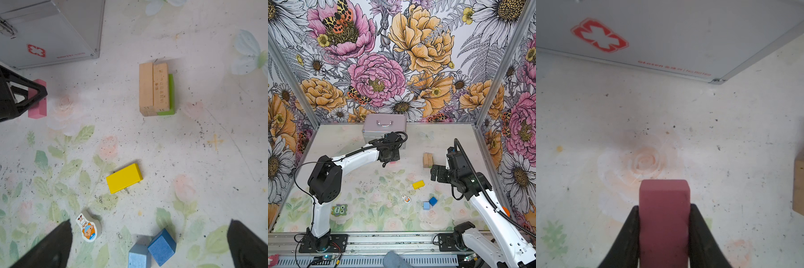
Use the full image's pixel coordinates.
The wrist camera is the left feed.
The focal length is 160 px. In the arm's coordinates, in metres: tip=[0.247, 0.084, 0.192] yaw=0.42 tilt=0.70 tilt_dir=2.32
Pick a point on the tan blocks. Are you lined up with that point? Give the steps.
Tan blocks: pixel (150, 89)
Going straight down, the gripper lands at: (177, 191)
Error right in the image ≈ -0.036 m
Error up in the image ≈ 0.159 m
Image right, in the arm's axes = (cos(yaw), sin(yaw)) = (cos(0.42), sin(0.42)) = (0.913, 0.408)
Image up, in the arm's axes = (-sin(yaw), cos(yaw)) = (-0.408, 0.913)
Move = error right × image right + error up × image up = -0.036 × (0.913, 0.408) + 0.159 × (-0.408, 0.913) = (-0.098, 0.130) m
Target = tip + move = (0.247, 0.084) + (-0.098, 0.130) = (0.149, 0.214) m
Distance to move = √((-0.098)² + 0.130²) = 0.163 m
Lined up (within 0.02 m)? 0.163 ≥ 0.02, so no
